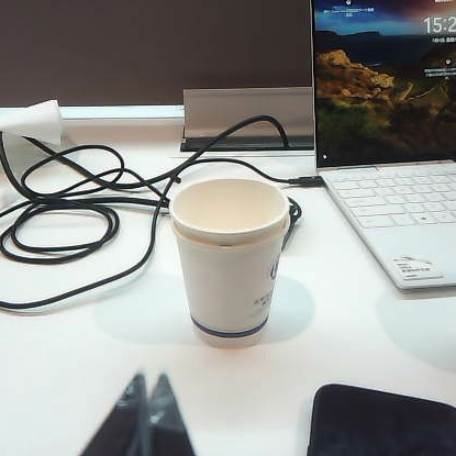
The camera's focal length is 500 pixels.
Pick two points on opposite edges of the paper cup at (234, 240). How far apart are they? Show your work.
Physical size ≈ 10.7 cm
Edges: (234, 179), (234, 344)
Apparent size = 344 - 179 = 165 px
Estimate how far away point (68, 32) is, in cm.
68.8
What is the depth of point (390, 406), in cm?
26.8
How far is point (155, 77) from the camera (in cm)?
71.3
